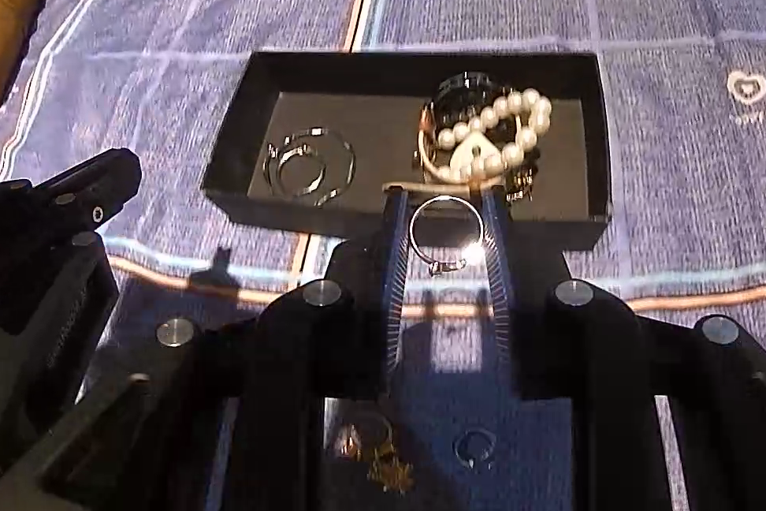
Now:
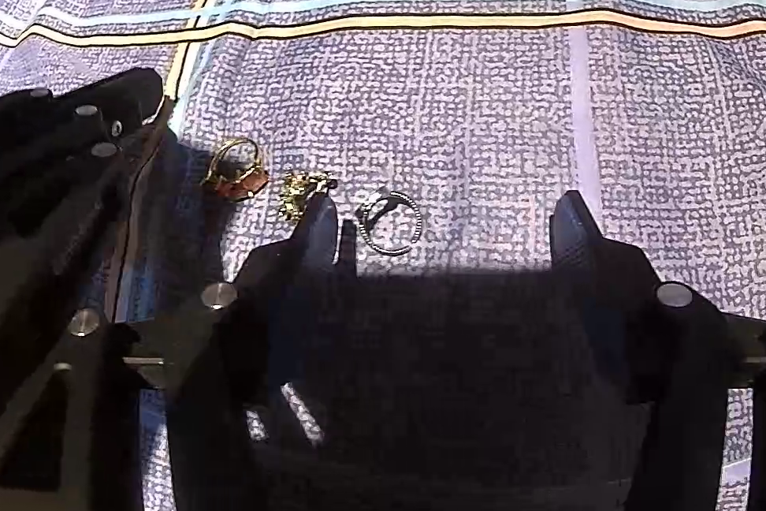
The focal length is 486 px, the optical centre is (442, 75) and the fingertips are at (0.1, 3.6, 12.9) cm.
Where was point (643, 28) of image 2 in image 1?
[677, 307]
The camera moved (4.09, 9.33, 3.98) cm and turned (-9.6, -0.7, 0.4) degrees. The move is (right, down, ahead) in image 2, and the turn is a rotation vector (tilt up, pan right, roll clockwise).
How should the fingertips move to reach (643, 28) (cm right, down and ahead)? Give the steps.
Match in image 1: (677, 307)
Lens distortion: too large to triangulate
Depth ~ 16.6 cm
Right of the camera ~ 7.3 cm
Down from the camera ~ -1.7 cm
From the fingertips = (right, down, depth) - fingertips = (7.3, -1.7, 16.6) - (0.1, 3.6, 12.9) = (7.2, -5.3, 3.7) cm
Would closing now pinch that exact spot? no
